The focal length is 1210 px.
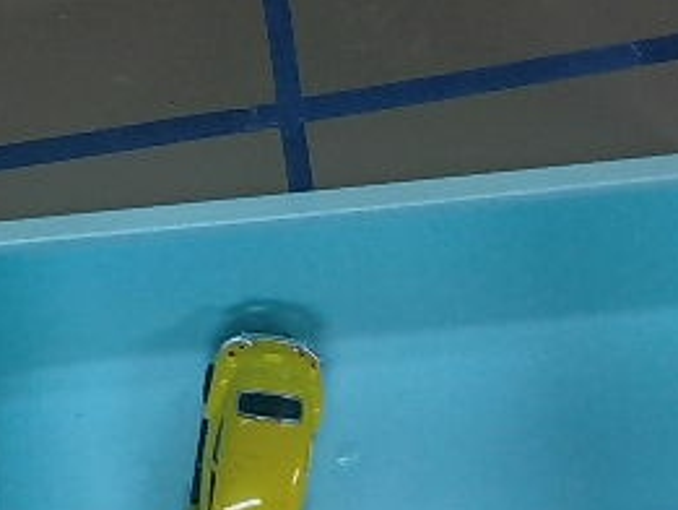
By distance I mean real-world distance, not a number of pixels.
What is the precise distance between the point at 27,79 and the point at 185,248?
9.4 cm

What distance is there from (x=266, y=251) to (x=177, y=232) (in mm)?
37

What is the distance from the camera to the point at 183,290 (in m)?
0.49

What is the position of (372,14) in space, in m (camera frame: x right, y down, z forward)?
(0.013, -0.095, 0.485)

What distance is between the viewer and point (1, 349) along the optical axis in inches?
19.30

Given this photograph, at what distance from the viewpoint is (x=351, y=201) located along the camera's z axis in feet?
1.48

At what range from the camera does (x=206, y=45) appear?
48.0 centimetres

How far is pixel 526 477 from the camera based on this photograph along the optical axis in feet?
1.73

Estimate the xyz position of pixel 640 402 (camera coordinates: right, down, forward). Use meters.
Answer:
(0.123, 0.061, 0.527)

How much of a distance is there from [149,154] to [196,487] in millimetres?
140

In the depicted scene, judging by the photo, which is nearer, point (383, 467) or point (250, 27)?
point (250, 27)

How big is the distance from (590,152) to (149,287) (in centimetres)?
18.7

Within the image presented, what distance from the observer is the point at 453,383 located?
516 mm

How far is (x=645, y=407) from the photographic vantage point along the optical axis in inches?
20.76

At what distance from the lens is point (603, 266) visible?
1.684 feet

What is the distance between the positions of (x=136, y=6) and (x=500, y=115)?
0.499 ft

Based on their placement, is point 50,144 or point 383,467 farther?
point 383,467

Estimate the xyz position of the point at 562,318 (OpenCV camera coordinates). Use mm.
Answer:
(90, 26, 516)

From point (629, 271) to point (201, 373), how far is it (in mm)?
180

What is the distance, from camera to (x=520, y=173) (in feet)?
1.61
